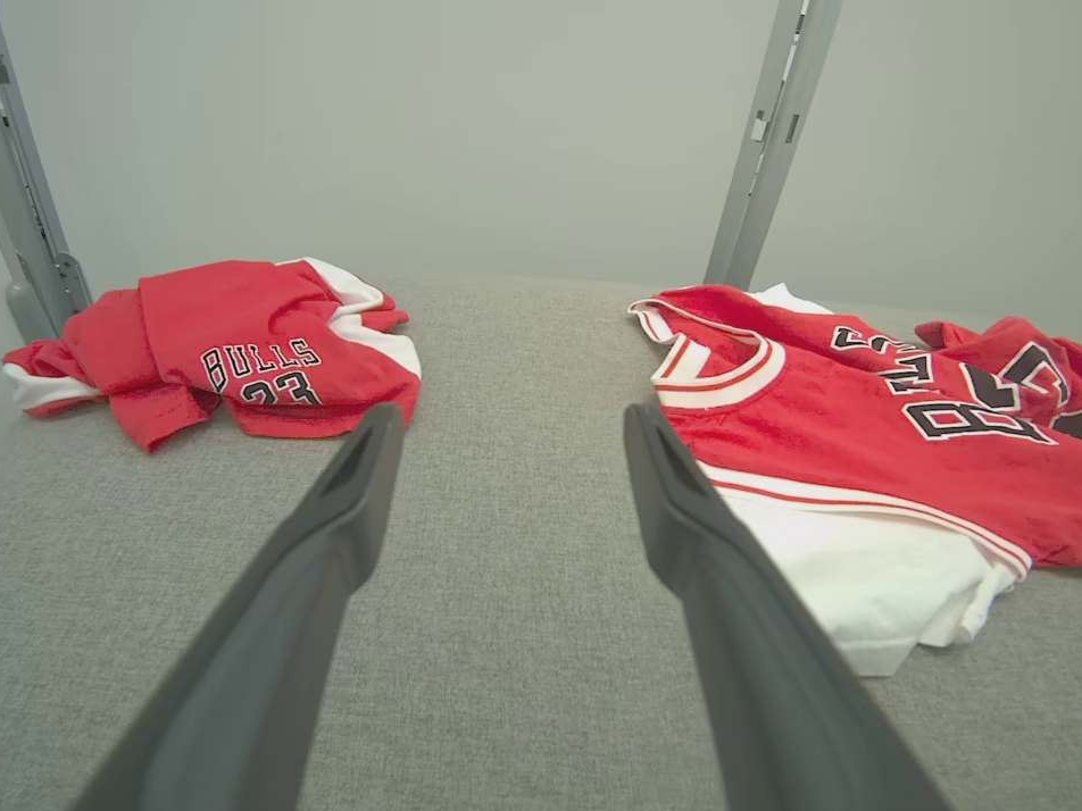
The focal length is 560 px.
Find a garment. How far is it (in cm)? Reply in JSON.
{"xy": [260, 336], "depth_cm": 32.0}
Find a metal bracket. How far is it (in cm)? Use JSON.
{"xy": [48, 293], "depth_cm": 78.5}
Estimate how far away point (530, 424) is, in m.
0.320
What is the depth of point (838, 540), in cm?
25.4
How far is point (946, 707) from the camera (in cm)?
20.9
